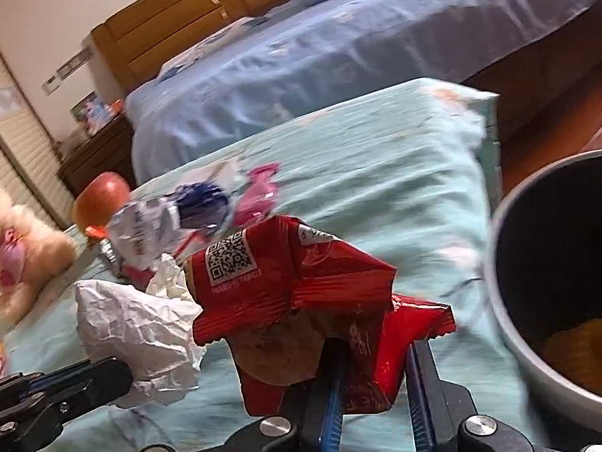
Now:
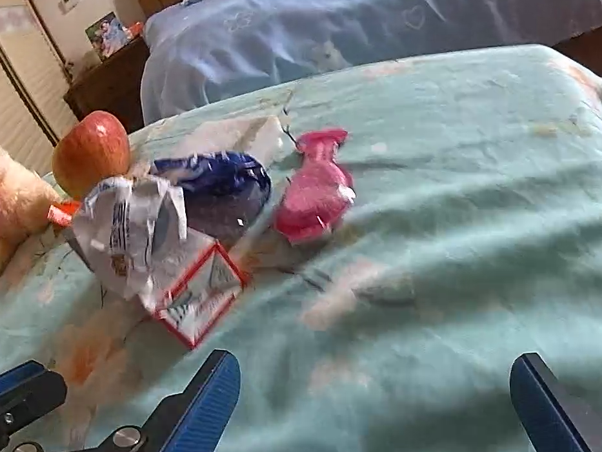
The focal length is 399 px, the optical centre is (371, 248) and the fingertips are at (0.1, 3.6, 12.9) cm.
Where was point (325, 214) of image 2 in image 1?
[259, 209]
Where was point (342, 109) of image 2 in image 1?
[278, 150]
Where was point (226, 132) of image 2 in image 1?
[200, 174]
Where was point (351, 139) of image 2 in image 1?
[282, 168]
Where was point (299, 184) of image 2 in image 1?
[246, 197]
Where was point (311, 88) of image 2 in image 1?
[260, 140]
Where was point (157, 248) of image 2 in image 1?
[161, 237]
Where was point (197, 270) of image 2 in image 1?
[185, 246]
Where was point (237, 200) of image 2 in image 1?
[208, 212]
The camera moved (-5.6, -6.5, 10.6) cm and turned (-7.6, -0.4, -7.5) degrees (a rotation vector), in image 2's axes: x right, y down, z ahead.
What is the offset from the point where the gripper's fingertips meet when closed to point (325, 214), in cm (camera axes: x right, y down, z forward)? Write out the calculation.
In image 1: (259, 209)
Lens distortion: small
With the camera's turn undone = (259, 209) rotated by (7.6, 0.4, 7.5) degrees = (269, 140)
Shift in y = 140 - 214 = -74 px
Pixels from centre = 140 - 248 = -108 px
Depth = (focal length * move down - pixels from centre * move ahead) / shift = (399 * (-6.5) - (-108) * 10.6) / (-74) = (-2593.5 - (-1144.8)) / (-74) = -1448.7 / (-74) = 19.6 cm
Right of the camera = (x - centre x) * depth / focal length = (325 - 371) * 19.6 / 399 = -2.3 cm
Down from the camera = (y - centre y) * depth / focal length = (214 - 248) * 19.6 / 399 = -1.7 cm
Offset = (right, down, depth) - fingertips = (-2.3, -1.7, 19.6) - (0.1, 3.6, 12.9) = (-2.4, -5.3, 6.7) cm
If I closed now, would that point be between the fingertips? no
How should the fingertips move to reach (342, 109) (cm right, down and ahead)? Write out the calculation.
In image 1: (278, 150)
Lens distortion: too large to triangulate
Estimated depth: about 27.8 cm
Right of the camera: about -2.1 cm
Down from the camera: about -10.1 cm
Offset = (right, down, depth) - fingertips = (-2.1, -10.1, 27.8) - (0.1, 3.6, 12.9) = (-2.2, -13.7, 14.9) cm
If I closed now, would that point be between the fingertips? no
